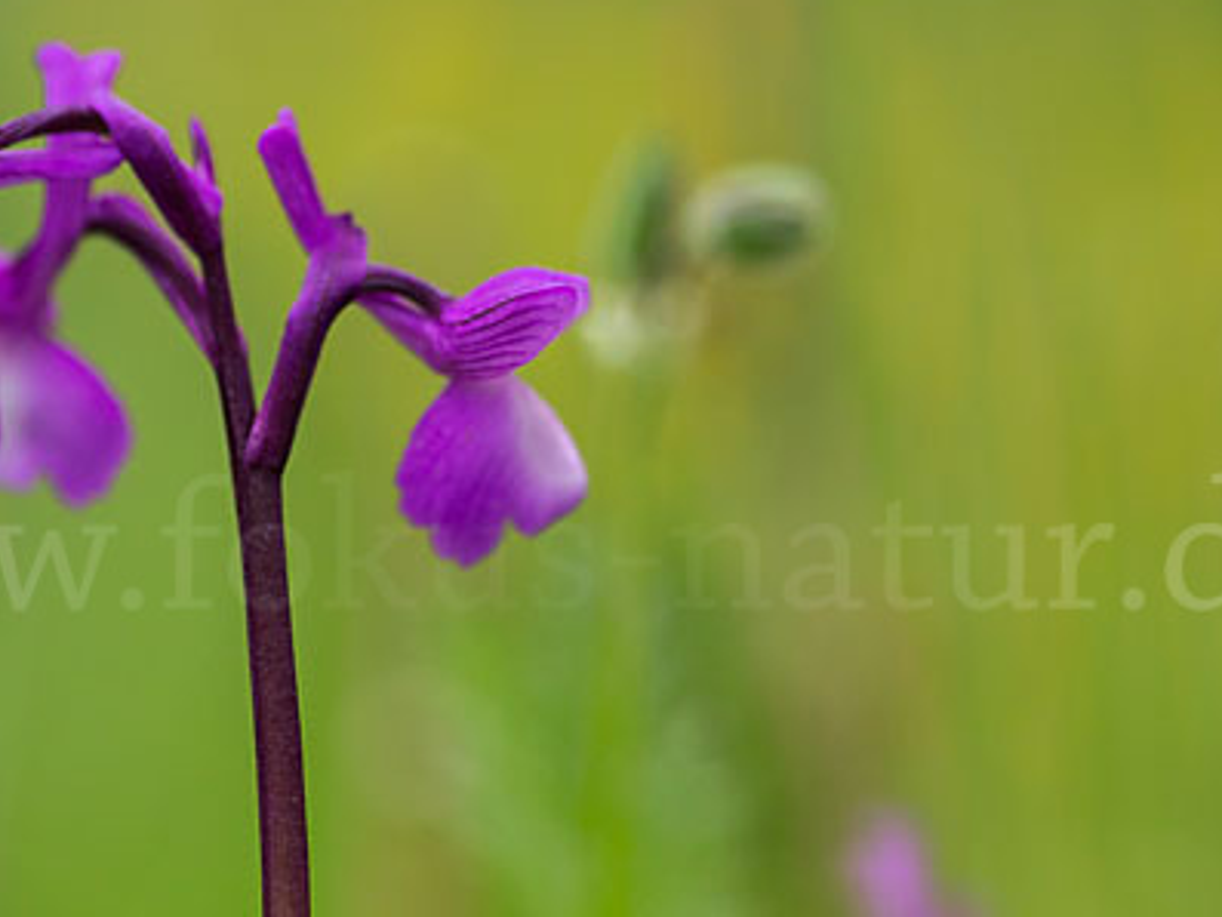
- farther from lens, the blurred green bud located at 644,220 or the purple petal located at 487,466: the blurred green bud
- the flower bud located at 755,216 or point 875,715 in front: the flower bud located at 755,216
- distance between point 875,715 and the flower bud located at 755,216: 10.5 cm
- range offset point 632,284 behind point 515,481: 7.9 cm
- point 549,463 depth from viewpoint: 16.5 cm
